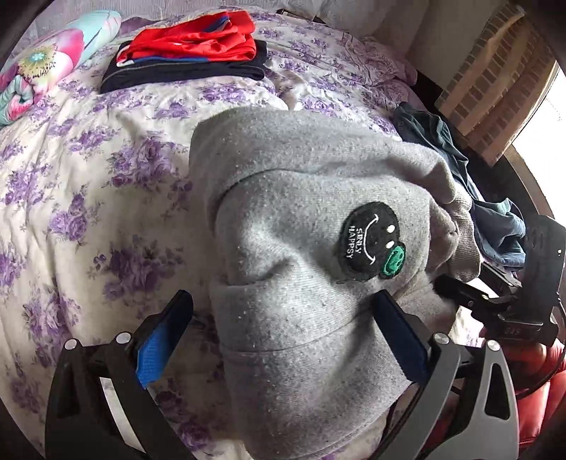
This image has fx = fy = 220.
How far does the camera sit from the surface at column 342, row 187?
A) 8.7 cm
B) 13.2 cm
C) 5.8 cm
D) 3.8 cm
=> A
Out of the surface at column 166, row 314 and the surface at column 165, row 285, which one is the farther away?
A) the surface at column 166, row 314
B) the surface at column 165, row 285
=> B
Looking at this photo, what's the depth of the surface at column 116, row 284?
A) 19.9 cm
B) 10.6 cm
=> B
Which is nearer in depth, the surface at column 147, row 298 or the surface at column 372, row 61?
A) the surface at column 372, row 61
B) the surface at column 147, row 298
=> B
